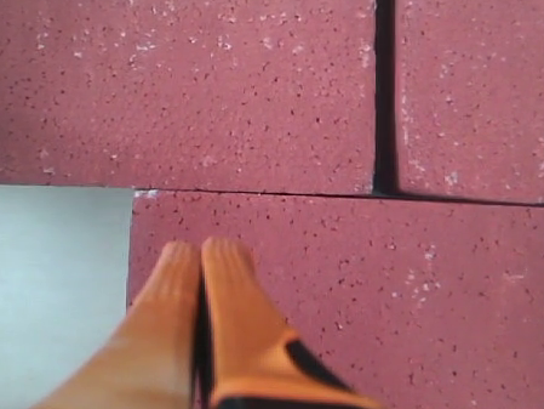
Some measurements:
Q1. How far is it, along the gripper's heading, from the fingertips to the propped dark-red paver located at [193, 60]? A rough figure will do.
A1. 16 cm forward.

